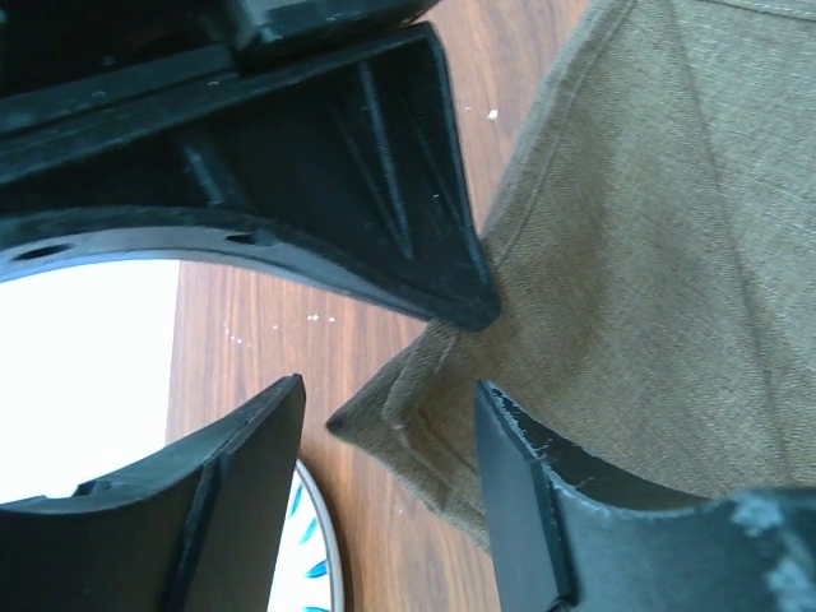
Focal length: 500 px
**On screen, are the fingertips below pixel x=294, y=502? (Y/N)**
N

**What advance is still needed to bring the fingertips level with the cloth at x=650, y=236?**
6.7 centimetres

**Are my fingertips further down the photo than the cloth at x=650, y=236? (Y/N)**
Y

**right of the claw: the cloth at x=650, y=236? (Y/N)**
Y

